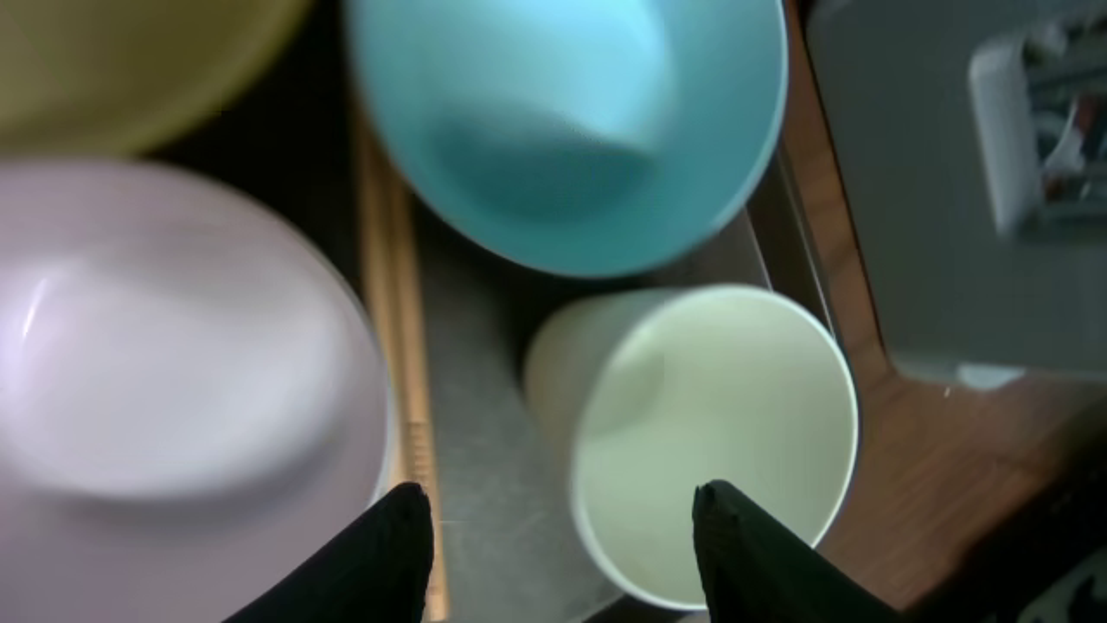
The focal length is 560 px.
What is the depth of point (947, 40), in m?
0.176
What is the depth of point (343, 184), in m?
0.174
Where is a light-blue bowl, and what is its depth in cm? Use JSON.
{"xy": [590, 208], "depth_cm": 18.9}
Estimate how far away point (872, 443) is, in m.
0.255
